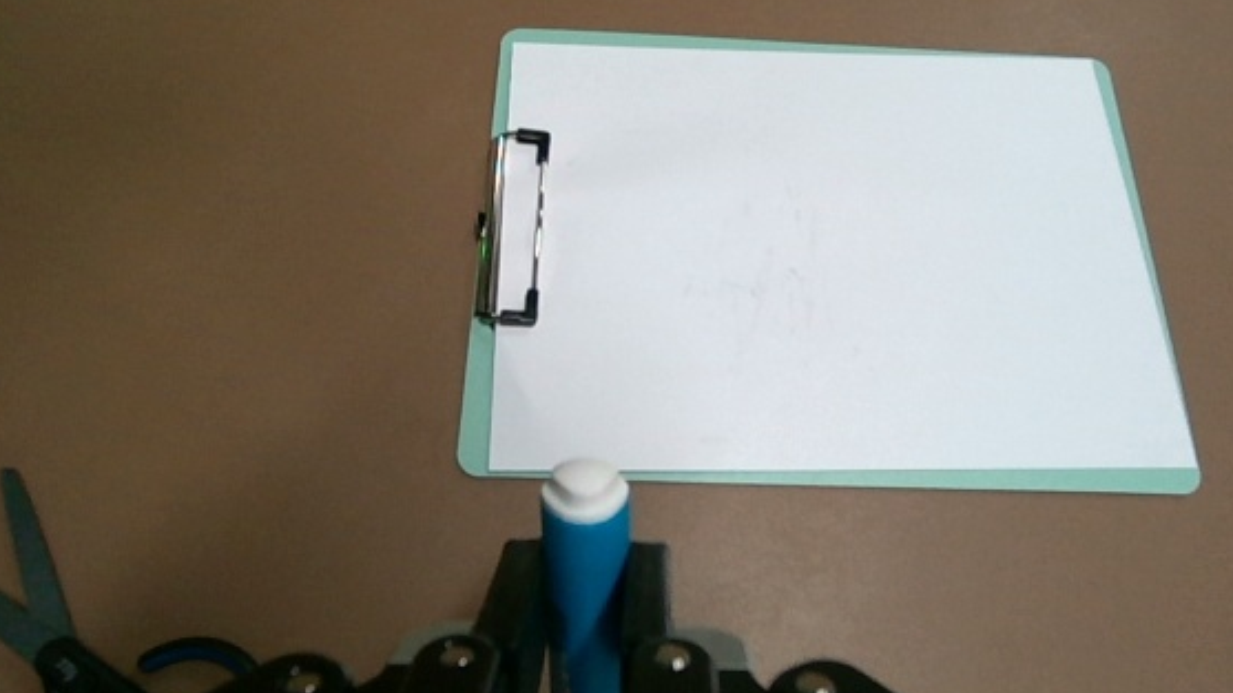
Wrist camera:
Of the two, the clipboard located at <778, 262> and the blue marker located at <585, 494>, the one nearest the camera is the blue marker.
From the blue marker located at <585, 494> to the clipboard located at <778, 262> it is 10 in.
